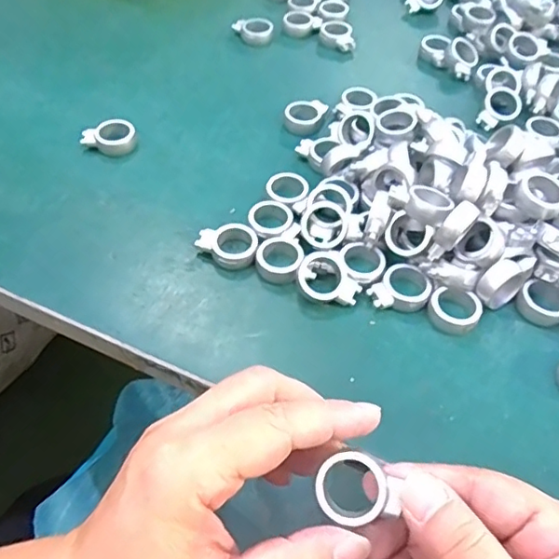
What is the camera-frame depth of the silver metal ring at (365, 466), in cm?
20.4
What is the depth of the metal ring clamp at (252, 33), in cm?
46.1
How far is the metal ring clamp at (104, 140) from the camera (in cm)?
36.7
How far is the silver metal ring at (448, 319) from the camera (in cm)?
29.1
